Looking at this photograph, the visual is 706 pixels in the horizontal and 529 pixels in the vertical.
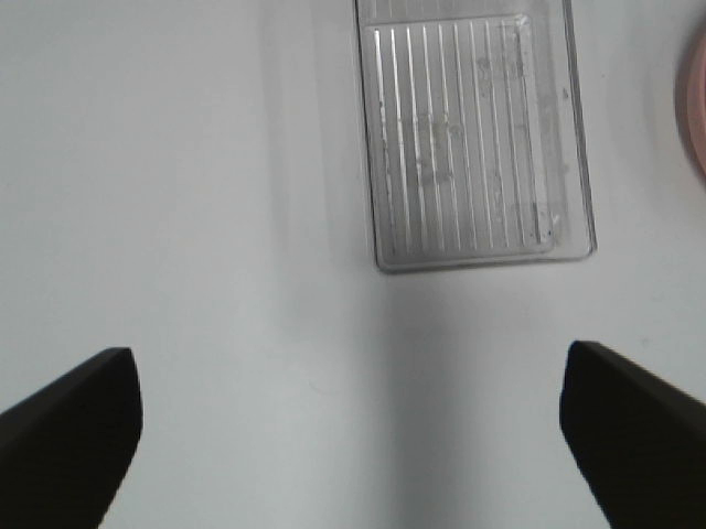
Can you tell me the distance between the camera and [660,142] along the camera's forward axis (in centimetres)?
38.4

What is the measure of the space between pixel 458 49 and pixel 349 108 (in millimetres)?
89

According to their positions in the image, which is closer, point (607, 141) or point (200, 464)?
point (200, 464)

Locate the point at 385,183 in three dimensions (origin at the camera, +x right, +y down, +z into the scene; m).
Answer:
(0.024, -0.040, 0.379)

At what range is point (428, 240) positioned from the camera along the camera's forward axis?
1.233ft

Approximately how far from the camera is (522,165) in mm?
381

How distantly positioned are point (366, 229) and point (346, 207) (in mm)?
21

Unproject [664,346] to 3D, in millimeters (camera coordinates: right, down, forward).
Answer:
(211, 71, 370)

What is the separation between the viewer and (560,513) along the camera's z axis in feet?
1.17

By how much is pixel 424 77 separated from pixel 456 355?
195mm

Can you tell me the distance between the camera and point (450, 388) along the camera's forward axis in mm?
366

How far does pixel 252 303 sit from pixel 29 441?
28.9 cm

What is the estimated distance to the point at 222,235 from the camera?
374mm

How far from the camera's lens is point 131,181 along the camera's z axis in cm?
37.6

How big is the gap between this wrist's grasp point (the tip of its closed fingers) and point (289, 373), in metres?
0.26

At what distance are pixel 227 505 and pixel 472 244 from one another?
0.24 metres

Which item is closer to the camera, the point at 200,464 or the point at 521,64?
the point at 200,464

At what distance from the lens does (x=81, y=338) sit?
36.6cm

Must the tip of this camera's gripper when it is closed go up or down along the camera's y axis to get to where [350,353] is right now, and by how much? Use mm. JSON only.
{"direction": "down", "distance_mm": 44}

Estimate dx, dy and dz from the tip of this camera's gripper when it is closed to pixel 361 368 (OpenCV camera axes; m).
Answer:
(0.007, 0.055, 0.246)

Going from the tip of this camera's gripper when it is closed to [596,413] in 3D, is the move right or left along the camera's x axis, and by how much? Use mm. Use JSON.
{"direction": "right", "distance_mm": 48}

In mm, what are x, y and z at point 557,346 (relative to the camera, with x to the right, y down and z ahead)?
(140, 72, 370)

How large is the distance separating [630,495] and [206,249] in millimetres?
315

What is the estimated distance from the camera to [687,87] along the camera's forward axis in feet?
1.22
